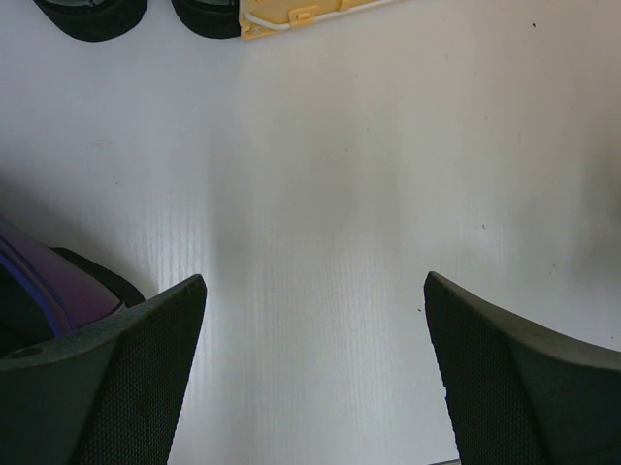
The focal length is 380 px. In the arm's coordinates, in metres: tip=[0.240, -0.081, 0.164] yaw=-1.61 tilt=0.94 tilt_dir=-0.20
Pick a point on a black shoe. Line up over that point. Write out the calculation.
Black shoe: pixel (212, 18)
Where the gripper would land: (273, 265)
Gap right in the image ≈ -0.047 m
Gap up in the image ≈ 0.177 m
Image right, in the arm's axes = (cos(yaw), sin(yaw)) = (cos(-1.61), sin(-1.61)) = (-0.039, -0.999)
Image up, in the arm's axes = (-sin(yaw), cos(yaw)) = (0.999, -0.039)
Move = gap right × image right + gap up × image up = -0.047 × (-0.039, -0.999) + 0.177 × (0.999, -0.039) = (0.179, 0.040) m
Target = tip + move = (0.240, -0.081) + (0.179, 0.040) = (0.419, -0.041) m
Distance to move = √(0.179² + 0.040²) = 0.183 m
Lined up to begin with (within 0.02 m)? 0.183 ≥ 0.02, so no
